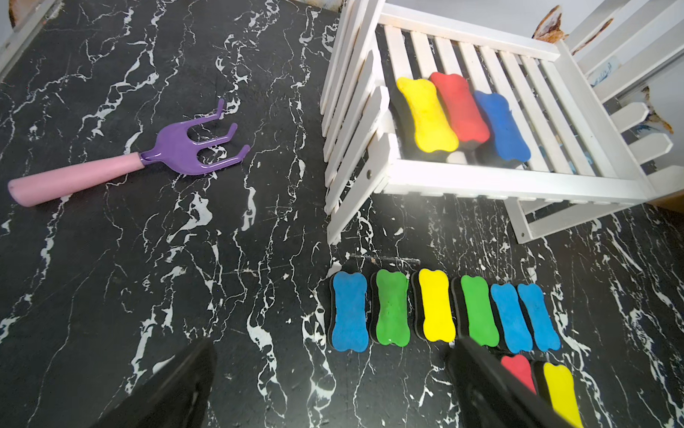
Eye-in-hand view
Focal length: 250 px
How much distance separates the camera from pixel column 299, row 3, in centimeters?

Depth: 45.3 centimeters.

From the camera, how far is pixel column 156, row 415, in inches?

Maybe 2.5 inches.

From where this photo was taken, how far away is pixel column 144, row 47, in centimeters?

The camera is 33.4 centimeters from pixel column 144, row 47.

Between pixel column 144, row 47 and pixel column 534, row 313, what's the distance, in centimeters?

approx 60.1 centimeters

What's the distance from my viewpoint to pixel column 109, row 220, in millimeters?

Around 247 millimeters.

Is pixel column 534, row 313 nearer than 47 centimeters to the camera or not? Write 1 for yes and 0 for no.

1

